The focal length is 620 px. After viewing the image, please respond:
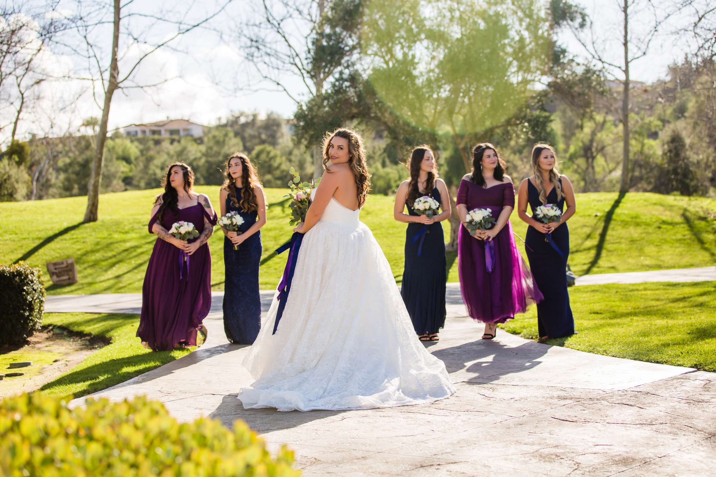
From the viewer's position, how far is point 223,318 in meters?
8.09

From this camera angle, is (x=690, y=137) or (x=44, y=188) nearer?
(x=690, y=137)

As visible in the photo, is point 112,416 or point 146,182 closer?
point 112,416

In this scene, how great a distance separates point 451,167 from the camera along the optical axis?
128ft

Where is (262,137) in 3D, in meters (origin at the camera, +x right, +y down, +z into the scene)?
(-10.42, -11.01, 67.38)

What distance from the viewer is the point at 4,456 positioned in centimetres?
172

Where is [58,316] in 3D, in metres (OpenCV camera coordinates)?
(-5.67, 1.47, 11.71)

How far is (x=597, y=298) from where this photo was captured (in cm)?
1130

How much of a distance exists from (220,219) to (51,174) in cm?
5335

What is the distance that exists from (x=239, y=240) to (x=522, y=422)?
477cm

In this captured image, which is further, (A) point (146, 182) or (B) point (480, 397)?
(A) point (146, 182)

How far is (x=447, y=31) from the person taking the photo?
21703 mm

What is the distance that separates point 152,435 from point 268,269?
56.8ft

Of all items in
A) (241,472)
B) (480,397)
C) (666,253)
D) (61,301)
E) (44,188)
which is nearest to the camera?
(241,472)

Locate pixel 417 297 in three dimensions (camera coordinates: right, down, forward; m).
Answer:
(0.77, 0.77, 8.00)

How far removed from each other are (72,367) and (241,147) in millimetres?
47876

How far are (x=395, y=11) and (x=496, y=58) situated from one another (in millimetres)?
3973

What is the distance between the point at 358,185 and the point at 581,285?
30.7 feet

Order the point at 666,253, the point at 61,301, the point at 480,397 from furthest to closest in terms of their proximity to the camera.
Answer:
the point at 666,253, the point at 61,301, the point at 480,397

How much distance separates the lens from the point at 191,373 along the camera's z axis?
6.42m

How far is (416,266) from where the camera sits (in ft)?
26.5

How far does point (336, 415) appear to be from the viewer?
471 centimetres

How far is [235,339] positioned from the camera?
8172mm
